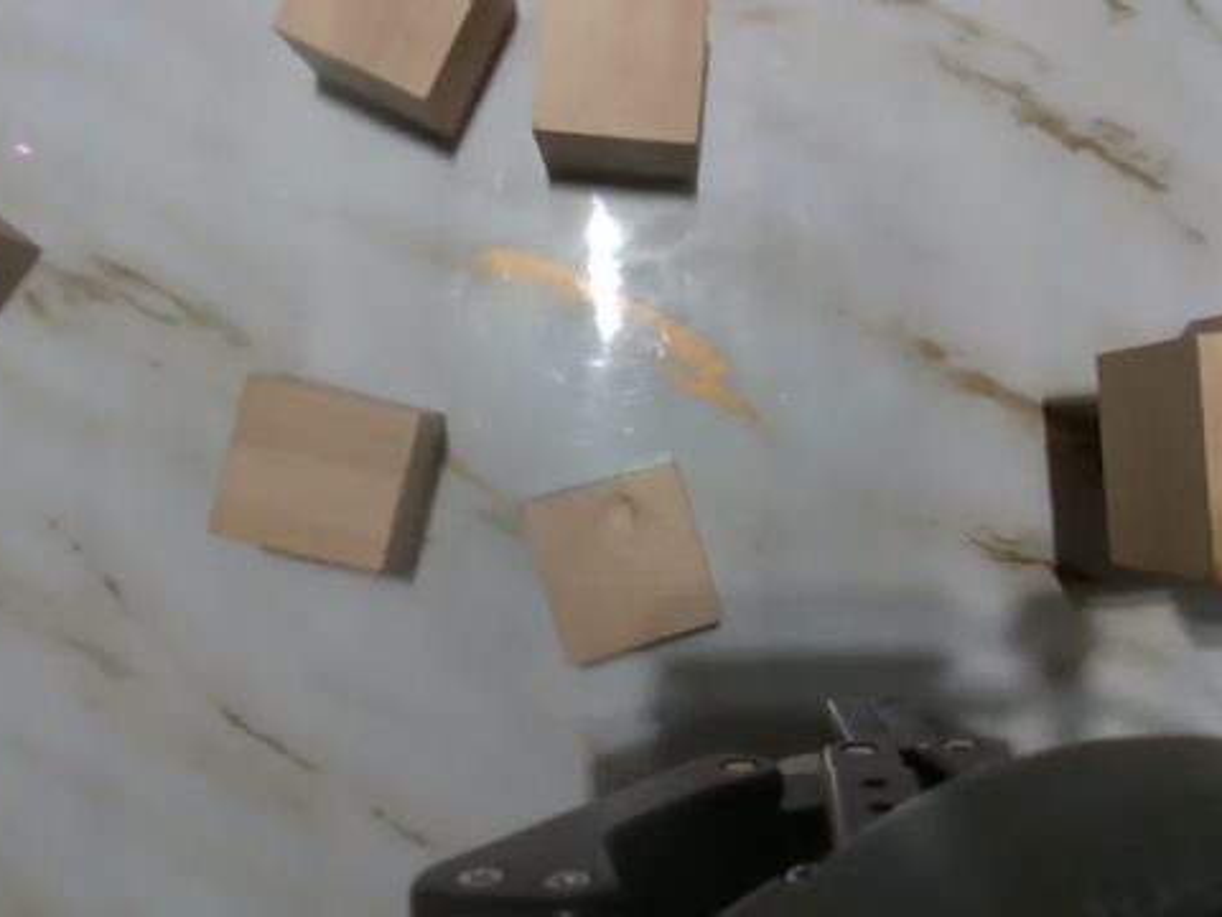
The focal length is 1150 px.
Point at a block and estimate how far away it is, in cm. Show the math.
Location: (329, 480)
Opposite edges: (310, 559), (349, 393)
Apparent size = √((349 - 310)² + (559 - 393)²) = 171 px
True size ≈ 4.9 cm
Distance = focal length · true size / apparent size = 1150 · 4.9 / 171 = 33.0 cm
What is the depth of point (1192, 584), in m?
0.391
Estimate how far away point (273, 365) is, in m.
0.380
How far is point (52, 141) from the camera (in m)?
0.376
